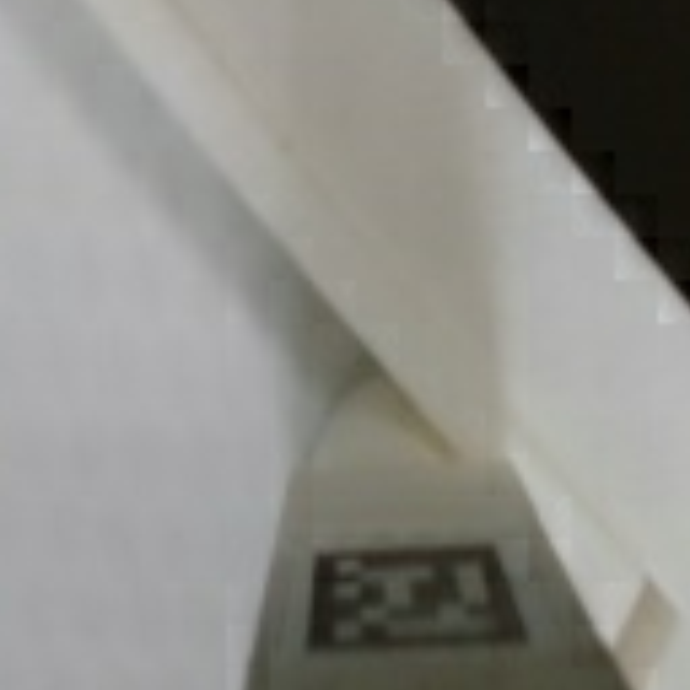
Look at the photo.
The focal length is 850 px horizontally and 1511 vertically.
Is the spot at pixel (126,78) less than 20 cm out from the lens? Yes
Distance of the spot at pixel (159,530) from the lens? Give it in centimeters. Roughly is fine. Around 15 cm
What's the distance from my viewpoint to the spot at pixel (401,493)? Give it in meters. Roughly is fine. Around 0.11 m
